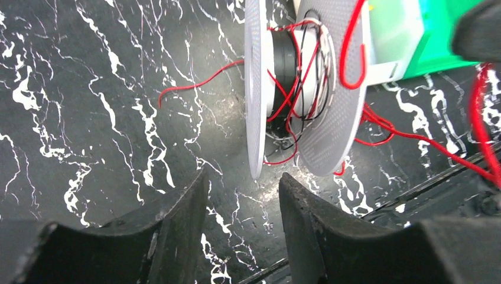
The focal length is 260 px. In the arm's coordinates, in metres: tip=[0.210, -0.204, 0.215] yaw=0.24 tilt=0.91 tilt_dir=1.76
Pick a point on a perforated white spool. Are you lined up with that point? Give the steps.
Perforated white spool: at (328, 138)
Spot straight below the gripper: (234, 162)
Error right in the picture ≈ 0.072 m
Error up in the picture ≈ 0.026 m
Picture right, in the arm's axes = (cos(yaw), sin(yaw)) = (cos(0.24), sin(0.24)) = (0.971, 0.238)
Picture up, in the arm's axes = (-sin(yaw), cos(yaw)) = (-0.238, 0.971)
Move = error right * picture right + error up * picture up = 0.072 * (0.971, 0.238) + 0.026 * (-0.238, 0.971) = (0.064, 0.042) m
Goal = tip + move = (0.210, -0.204) + (0.064, 0.042) = (0.274, -0.162) m
Distance to move = sqrt(0.064^2 + 0.042^2) = 0.077 m
Lined up (within 0.02 m)? 0.077 >= 0.02, so no
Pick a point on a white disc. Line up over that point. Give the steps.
White disc: at (256, 145)
Spot straight below the gripper: (234, 162)
Error right in the picture ≈ 0.013 m
Error up in the picture ≈ 0.019 m
Picture right, in the arm's axes = (cos(yaw), sin(yaw)) = (cos(0.24), sin(0.24)) = (0.971, 0.238)
Picture up, in the arm's axes = (-sin(yaw), cos(yaw)) = (-0.238, 0.971)
Move = error right * picture right + error up * picture up = 0.013 * (0.971, 0.238) + 0.019 * (-0.238, 0.971) = (0.008, 0.022) m
Goal = tip + move = (0.210, -0.204) + (0.008, 0.022) = (0.218, -0.182) m
Distance to move = sqrt(0.008^2 + 0.022^2) = 0.023 m
Lined up before moving (within 0.02 m)? 0.023 >= 0.02, so no
